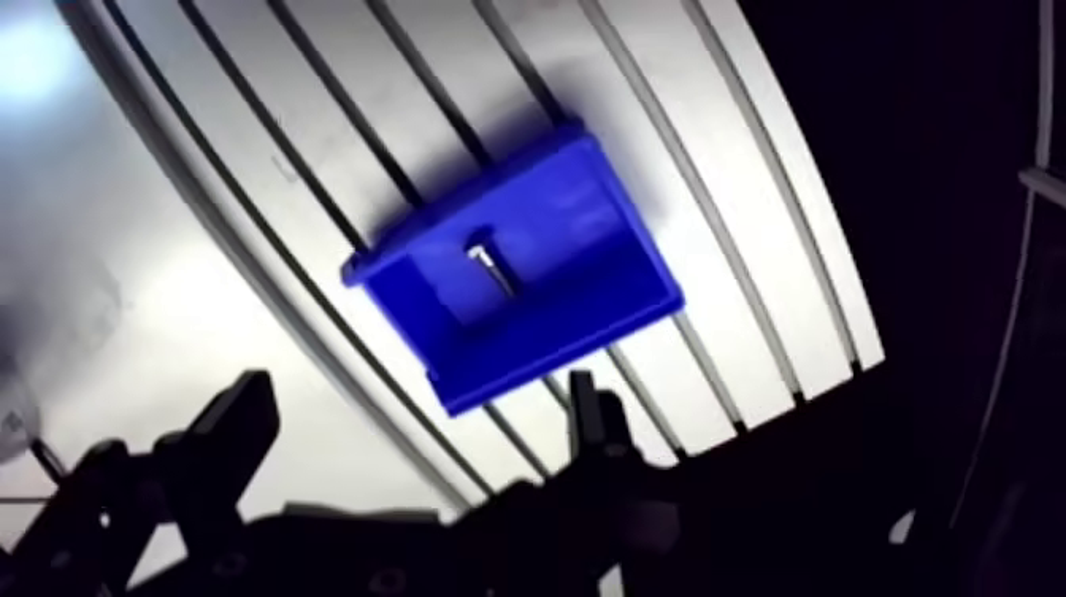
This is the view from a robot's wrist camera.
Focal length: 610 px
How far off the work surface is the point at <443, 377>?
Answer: 3.4 centimetres
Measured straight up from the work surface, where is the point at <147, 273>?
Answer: 0.0 centimetres
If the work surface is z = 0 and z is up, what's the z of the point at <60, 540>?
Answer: 29.4 centimetres
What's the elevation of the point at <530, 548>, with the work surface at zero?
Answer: 28.2 centimetres
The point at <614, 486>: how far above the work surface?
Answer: 26.0 centimetres
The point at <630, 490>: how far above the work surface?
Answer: 26.0 centimetres
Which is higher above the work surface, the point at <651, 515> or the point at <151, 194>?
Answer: The point at <651, 515>
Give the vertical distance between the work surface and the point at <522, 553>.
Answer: 28.3 centimetres
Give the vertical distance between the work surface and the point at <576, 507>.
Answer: 27.1 centimetres
